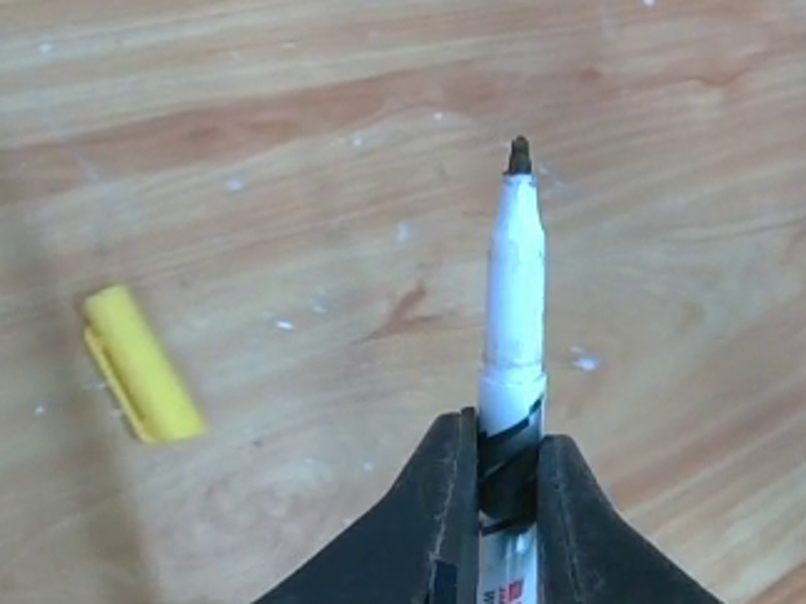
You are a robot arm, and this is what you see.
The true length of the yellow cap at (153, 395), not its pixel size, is 4.1 cm.
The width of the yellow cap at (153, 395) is 1.5 cm.
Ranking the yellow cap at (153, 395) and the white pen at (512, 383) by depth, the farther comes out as the yellow cap.
